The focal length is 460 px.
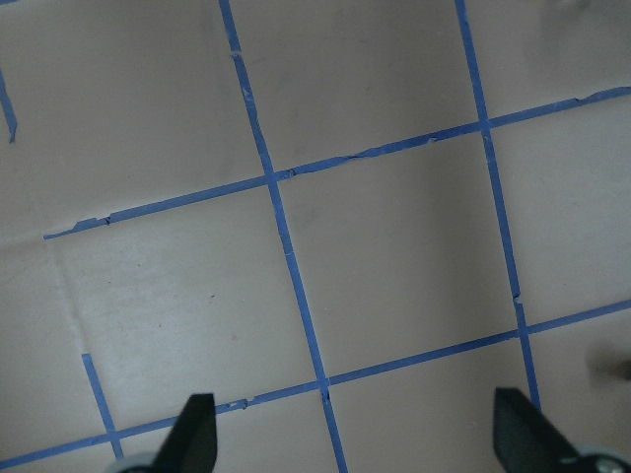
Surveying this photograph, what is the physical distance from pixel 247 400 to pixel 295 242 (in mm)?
191

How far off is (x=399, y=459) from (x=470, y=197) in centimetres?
32.0

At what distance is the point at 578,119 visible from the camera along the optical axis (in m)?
0.499

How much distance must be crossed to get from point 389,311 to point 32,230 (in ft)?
1.311

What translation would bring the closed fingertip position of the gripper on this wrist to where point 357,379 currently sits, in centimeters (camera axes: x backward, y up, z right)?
(-36.7, -10.9, 3.1)

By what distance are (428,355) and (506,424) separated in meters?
0.405

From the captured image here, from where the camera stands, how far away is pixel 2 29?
1.504 ft

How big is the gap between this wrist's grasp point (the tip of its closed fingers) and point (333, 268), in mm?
349

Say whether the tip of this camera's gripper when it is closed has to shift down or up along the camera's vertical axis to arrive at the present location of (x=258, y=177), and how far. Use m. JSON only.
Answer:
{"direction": "up", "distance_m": 0.120}

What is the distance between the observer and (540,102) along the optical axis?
0.495m

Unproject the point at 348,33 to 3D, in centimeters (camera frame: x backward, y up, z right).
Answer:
(-47.5, 20.9, 2.8)

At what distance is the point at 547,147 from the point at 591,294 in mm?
179

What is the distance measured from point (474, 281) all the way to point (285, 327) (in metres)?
0.221

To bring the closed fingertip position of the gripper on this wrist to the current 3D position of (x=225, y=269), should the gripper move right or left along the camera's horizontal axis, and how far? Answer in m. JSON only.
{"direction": "left", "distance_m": 0.117}

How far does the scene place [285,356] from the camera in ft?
1.701

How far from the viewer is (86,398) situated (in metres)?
0.513

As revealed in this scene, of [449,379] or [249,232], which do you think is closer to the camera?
[249,232]

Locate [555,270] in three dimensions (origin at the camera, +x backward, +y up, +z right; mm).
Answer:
(-521, -42, 268)

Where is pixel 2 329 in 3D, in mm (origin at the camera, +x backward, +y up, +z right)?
(-498, -106, -351)

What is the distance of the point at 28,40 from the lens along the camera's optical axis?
46.1cm

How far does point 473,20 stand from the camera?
0.480 metres

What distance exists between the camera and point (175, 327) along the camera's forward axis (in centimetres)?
50.8

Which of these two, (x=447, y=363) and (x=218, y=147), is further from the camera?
(x=447, y=363)

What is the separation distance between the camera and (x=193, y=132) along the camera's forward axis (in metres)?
0.481
